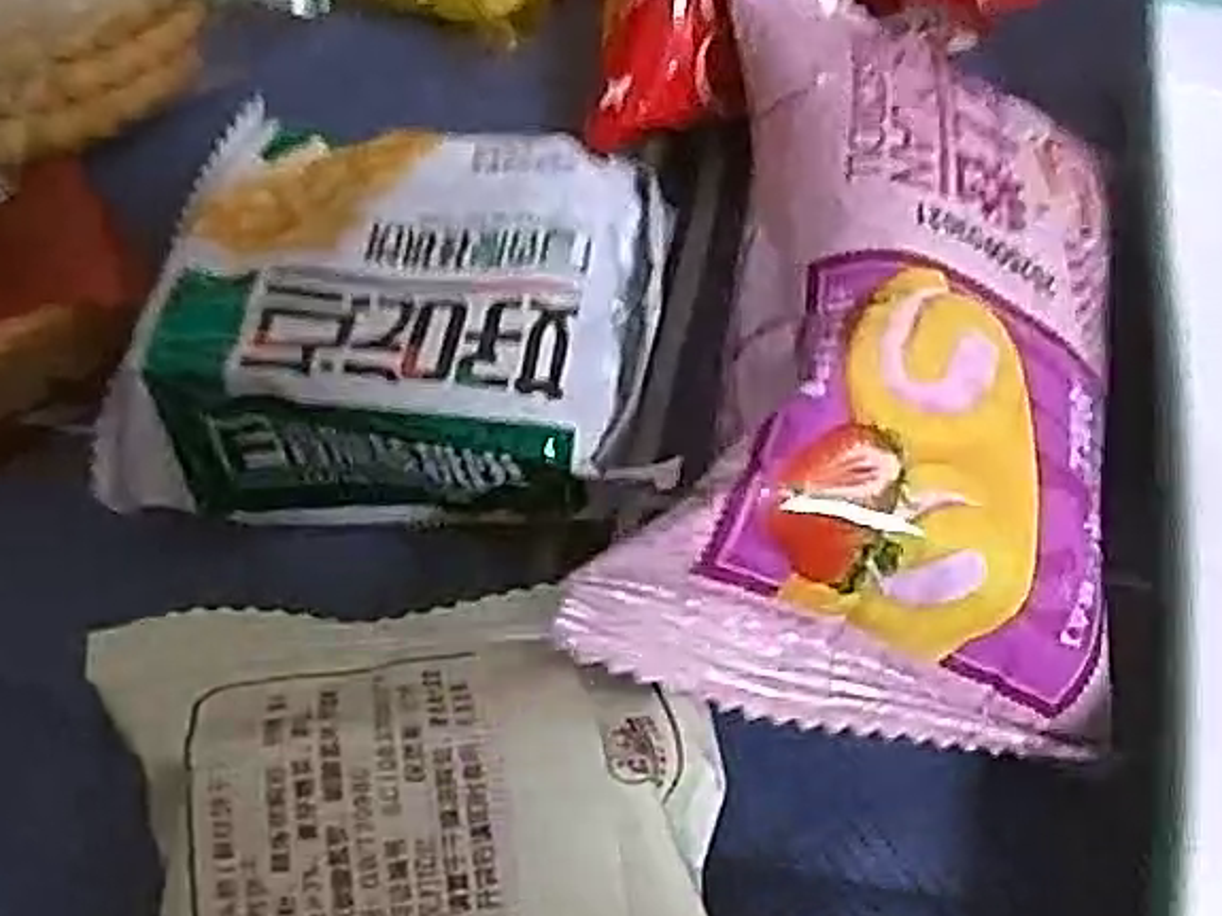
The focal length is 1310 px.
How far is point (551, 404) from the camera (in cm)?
14.9
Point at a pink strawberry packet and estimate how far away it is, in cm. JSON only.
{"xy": [883, 553], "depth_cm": 11.8}
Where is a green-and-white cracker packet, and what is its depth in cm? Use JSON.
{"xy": [409, 324], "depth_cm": 15.7}
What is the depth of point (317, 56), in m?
0.220
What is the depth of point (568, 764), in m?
0.117
